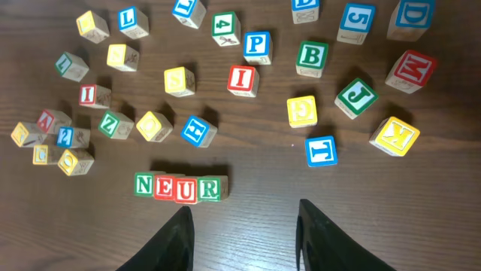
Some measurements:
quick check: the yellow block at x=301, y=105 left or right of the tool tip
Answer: right
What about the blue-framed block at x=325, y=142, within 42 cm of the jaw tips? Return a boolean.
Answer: true
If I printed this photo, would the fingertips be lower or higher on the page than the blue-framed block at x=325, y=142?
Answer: lower
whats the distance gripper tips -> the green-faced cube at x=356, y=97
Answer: 21.6 cm
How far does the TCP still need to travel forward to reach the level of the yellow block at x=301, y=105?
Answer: 18.8 cm
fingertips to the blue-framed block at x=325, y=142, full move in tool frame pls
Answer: 9.2 cm to the right, 4.5 cm down and 16.2 cm forward
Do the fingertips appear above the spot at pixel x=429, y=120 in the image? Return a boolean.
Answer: false
